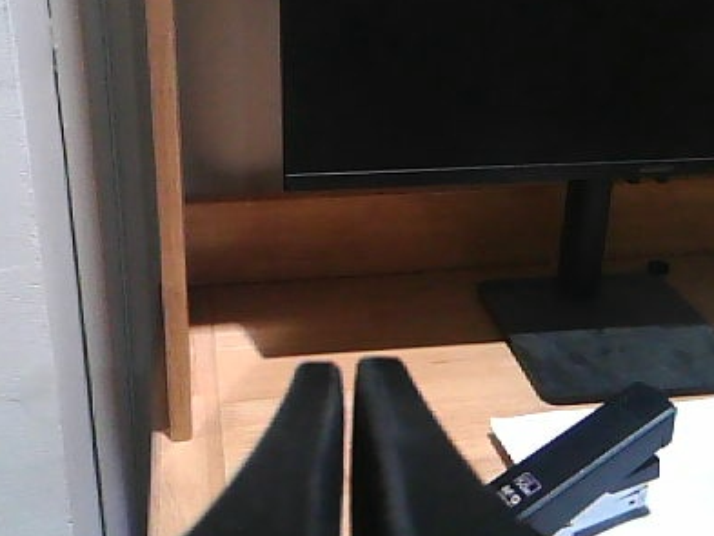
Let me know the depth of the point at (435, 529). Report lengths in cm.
7.9 centimetres
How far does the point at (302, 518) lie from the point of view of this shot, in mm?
81 millimetres
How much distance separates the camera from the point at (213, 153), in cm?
80.2 centimetres
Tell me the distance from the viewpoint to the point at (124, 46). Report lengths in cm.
75.1 centimetres
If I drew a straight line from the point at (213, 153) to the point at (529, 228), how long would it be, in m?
0.303 metres
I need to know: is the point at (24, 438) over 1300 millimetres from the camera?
no
